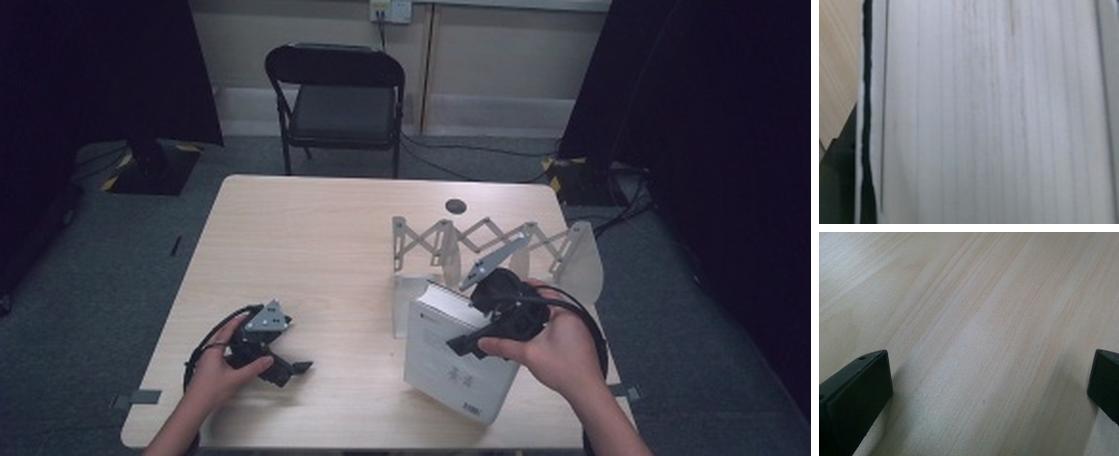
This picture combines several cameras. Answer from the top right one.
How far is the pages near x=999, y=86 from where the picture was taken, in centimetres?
6.8

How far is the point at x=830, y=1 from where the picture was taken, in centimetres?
30.4

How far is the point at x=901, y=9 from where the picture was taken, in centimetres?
6.9

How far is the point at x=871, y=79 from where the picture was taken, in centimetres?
6.8

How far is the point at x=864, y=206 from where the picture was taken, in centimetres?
6.7

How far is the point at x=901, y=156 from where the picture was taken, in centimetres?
6.7

